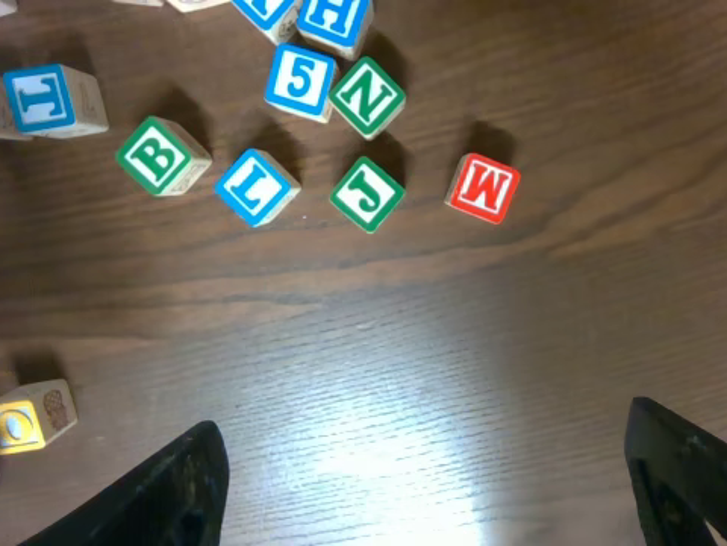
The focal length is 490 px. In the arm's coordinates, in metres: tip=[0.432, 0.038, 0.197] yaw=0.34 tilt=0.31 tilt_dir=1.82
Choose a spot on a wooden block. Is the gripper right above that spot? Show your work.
Wooden block: pixel (29, 416)
Spot straight below the gripper: (401, 286)
Gap right in the picture ≈ -0.211 m
Gap up in the picture ≈ -0.071 m
Picture right, in the arm's axes = (cos(yaw), sin(yaw)) = (cos(0.34), sin(0.34)) = (0.943, 0.333)
Picture up, in the arm's axes = (-sin(yaw), cos(yaw)) = (-0.333, 0.943)
Move = gap right × picture right + gap up × picture up = -0.211 × (0.943, 0.333) + (-0.071) × (-0.333, 0.943) = (-0.175, -0.137) m
Goal = tip + move = (0.432, 0.038) + (-0.175, -0.137) = (0.257, -0.099) m
Length of the move = √((-0.175)² + (-0.137)²) = 0.222 m
Lined up (within 0.02 m)? 0.222 ≥ 0.02, so no
